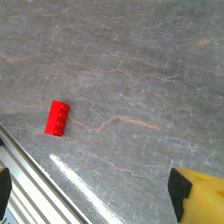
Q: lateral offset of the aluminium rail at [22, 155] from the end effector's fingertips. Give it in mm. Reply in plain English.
The left/right displacement of the aluminium rail at [22, 155] relative to the tool tip is 135mm to the left.
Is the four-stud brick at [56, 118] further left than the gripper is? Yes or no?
Yes.
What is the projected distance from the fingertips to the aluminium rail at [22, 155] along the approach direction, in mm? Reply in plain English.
Looking down the gripper's axis, the fingertips are behind the aluminium rail at [22, 155] by 239mm.
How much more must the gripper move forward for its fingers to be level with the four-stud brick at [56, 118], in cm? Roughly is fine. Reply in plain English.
The approach depth from the fingertips to the four-stud brick at [56, 118] is about 24cm.
